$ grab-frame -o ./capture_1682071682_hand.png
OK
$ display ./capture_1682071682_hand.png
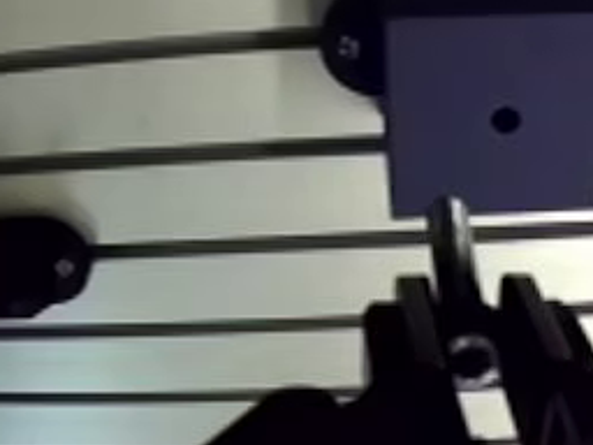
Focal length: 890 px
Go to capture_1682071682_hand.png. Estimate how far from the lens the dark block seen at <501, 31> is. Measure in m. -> 0.258 metres
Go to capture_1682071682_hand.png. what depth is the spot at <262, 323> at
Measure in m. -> 0.434 metres
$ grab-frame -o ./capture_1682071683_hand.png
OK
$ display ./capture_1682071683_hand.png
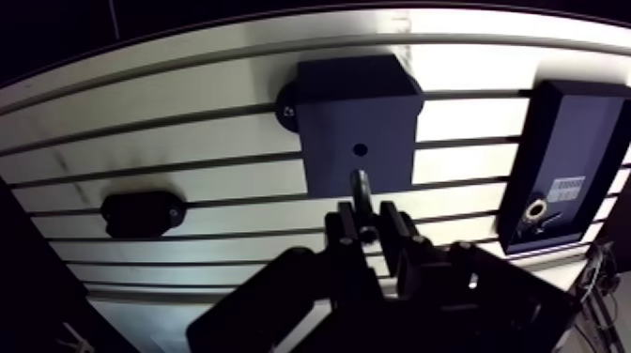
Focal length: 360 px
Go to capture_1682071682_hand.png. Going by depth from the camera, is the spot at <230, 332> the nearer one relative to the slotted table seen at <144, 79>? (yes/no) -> No
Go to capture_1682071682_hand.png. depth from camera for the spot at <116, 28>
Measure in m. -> 0.337 metres
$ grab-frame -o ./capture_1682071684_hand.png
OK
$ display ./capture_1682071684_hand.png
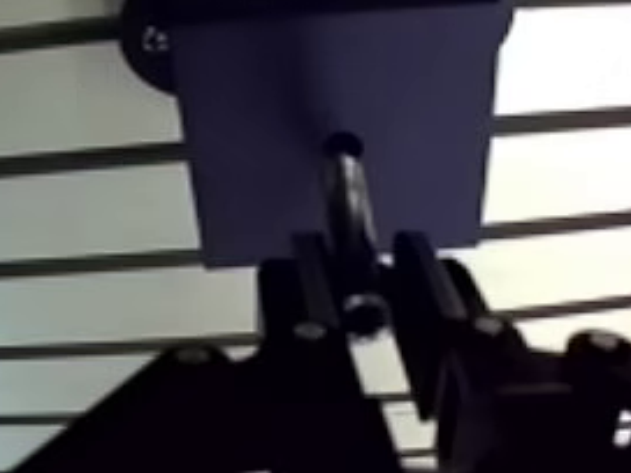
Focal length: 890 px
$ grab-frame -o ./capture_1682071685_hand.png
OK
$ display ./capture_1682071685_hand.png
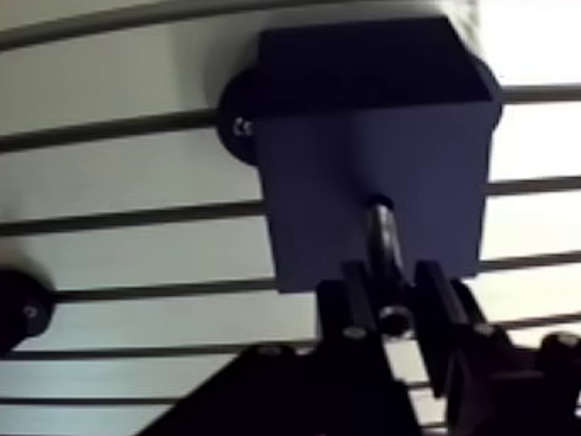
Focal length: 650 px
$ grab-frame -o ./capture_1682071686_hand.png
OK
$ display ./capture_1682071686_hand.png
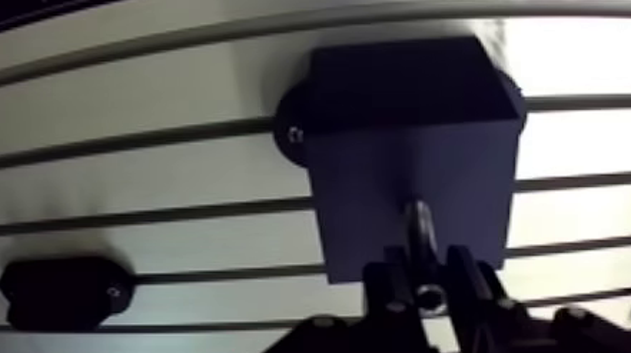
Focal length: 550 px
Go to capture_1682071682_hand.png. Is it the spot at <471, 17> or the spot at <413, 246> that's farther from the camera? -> The spot at <413, 246>
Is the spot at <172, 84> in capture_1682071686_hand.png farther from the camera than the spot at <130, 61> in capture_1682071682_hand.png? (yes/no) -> No
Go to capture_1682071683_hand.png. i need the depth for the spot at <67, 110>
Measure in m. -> 0.283 metres
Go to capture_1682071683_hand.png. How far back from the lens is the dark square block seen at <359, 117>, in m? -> 0.213 metres
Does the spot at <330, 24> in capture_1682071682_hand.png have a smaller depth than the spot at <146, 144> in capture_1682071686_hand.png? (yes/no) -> No
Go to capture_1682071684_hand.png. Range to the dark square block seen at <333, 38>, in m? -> 0.191 metres
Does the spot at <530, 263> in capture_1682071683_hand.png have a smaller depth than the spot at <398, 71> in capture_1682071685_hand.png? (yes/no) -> No
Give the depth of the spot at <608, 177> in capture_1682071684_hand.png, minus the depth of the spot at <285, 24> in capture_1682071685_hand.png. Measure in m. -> 0.079 metres
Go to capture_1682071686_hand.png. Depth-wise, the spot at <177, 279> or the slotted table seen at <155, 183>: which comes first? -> The slotted table seen at <155, 183>
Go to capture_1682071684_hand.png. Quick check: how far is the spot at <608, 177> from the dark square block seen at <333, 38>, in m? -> 0.171 metres
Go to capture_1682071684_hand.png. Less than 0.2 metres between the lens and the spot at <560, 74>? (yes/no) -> No
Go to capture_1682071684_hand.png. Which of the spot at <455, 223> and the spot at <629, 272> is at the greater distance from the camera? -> The spot at <629, 272>
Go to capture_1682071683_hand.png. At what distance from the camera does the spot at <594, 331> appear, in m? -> 1.683 metres
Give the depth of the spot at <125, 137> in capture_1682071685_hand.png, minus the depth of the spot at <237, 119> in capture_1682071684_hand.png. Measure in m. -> 0.073 metres
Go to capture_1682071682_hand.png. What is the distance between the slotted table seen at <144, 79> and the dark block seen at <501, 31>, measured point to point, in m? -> 0.153 metres
